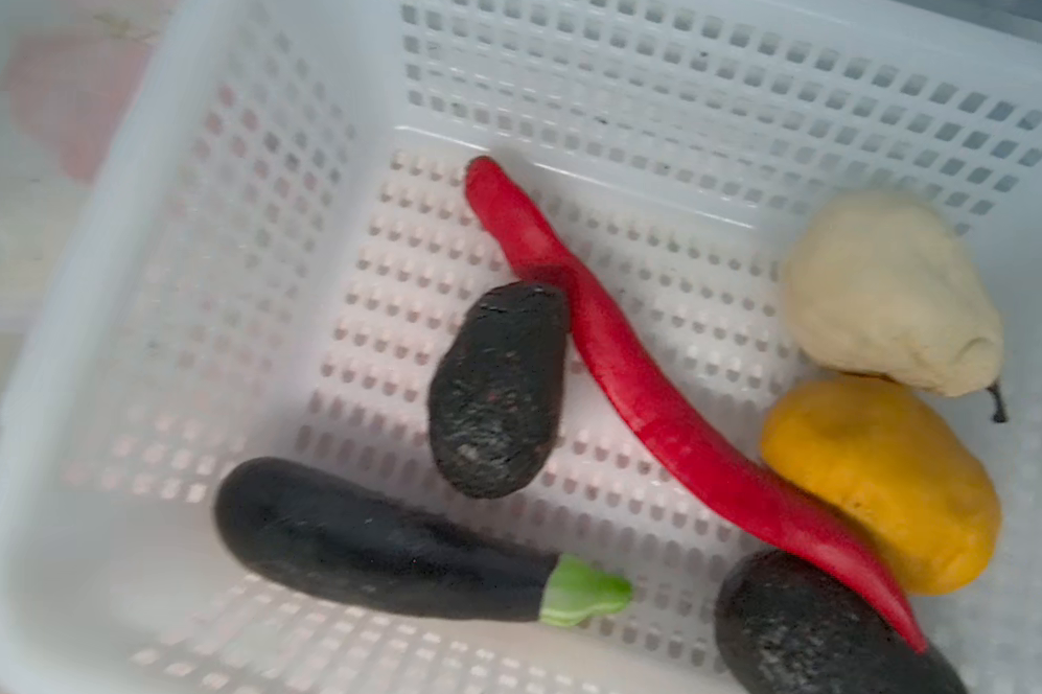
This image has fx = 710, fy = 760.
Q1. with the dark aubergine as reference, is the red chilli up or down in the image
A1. up

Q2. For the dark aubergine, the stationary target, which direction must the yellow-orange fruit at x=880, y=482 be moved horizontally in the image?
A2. left

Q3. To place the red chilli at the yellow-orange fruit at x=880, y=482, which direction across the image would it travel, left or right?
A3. right

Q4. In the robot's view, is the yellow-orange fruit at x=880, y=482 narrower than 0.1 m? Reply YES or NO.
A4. YES

